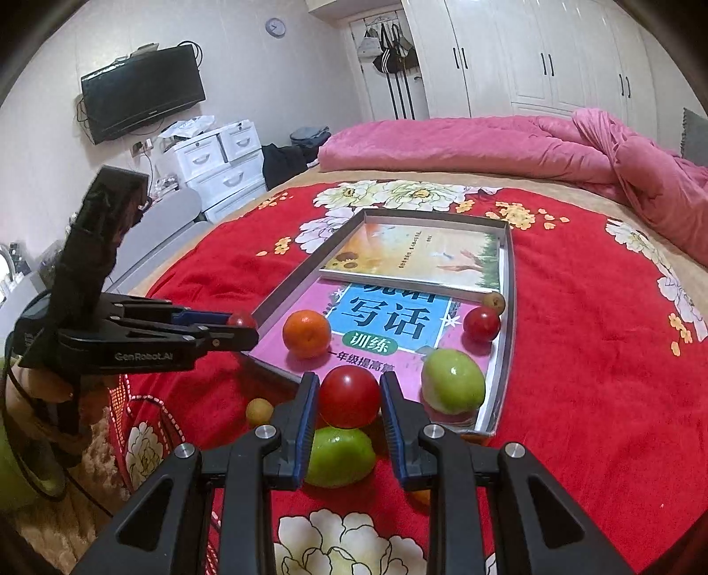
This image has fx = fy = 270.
What's the distance from my viewpoint to the green fruit at (x=341, y=456) (inches)? Number only. Answer: 5.8
Please determine whether the small yellowish fruit at (x=259, y=412) is closer to the camera than pixel (x=555, y=155). Answer: yep
Tell me the distance from the viewpoint to the shallow grey tray at (x=511, y=310). Use inches. Number only. Answer: 7.9
Report the depth value at pixel (x=456, y=408). Use inches. Number only. Answer: 6.0
camera to the pink quilt at (x=487, y=142) distance pls
Use inches. Number only. Answer: 21.9
Need depth of the red floral blanket at (x=575, y=354) from the camera. Use inches. Number only. Answer: 6.8
